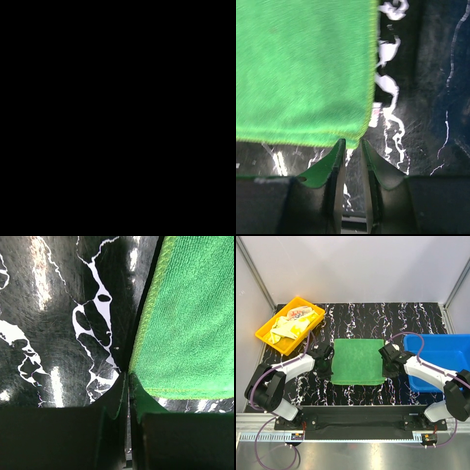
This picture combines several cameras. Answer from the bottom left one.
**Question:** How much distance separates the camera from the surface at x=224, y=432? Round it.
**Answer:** 3 centimeters.

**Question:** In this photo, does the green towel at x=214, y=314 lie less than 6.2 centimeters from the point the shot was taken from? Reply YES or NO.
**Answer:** NO.

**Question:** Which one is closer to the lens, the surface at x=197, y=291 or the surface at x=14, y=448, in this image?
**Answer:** The surface at x=14, y=448.

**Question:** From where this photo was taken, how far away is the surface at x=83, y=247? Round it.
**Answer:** 10 centimeters.

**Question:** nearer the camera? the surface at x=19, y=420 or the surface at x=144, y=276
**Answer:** The surface at x=19, y=420.

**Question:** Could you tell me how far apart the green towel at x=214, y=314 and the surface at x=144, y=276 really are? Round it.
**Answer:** 5 centimeters.

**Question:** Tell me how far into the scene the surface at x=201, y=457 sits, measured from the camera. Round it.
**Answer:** 3 centimeters.

